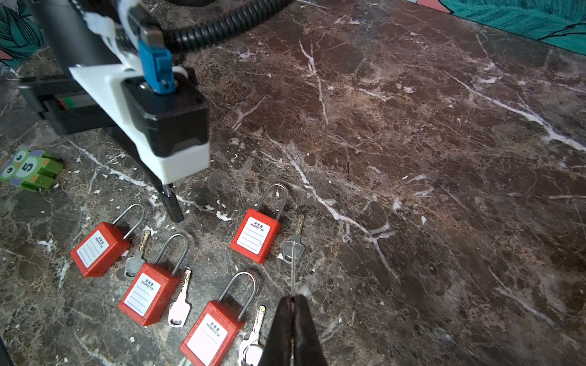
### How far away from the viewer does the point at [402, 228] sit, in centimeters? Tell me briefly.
The point at [402, 228] is at a depth of 22.9 centimeters.

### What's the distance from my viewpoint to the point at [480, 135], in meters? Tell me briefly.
From where the picture was taken, the point at [480, 135] is about 0.259 meters away.

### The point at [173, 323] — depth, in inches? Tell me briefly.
The camera is separated from the point at [173, 323] by 8.7 inches.

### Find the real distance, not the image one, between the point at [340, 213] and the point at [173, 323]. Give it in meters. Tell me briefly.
The point at [173, 323] lies at a distance from the point at [340, 213] of about 0.213 meters.

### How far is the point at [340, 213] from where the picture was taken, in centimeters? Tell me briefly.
The depth of the point at [340, 213] is 24.3 centimeters.

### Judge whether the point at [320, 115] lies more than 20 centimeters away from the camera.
Yes.

